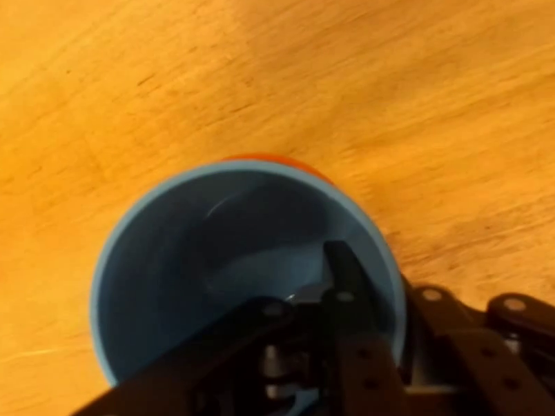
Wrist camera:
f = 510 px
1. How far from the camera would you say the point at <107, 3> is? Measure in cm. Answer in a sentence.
The estimated depth of the point at <107, 3> from the camera is 25.5 centimeters.
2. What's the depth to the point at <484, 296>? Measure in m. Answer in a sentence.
The distance from the camera to the point at <484, 296> is 0.228 meters.
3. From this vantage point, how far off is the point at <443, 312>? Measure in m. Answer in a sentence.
The point at <443, 312> has a depth from the camera of 0.122 meters.
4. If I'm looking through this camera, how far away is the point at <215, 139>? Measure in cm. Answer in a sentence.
The depth of the point at <215, 139> is 25.4 centimeters.
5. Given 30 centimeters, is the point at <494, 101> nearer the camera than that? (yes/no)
yes
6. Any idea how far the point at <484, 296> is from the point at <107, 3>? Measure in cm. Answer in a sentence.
As the crow flies, the point at <484, 296> to the point at <107, 3> is 23.0 centimeters.
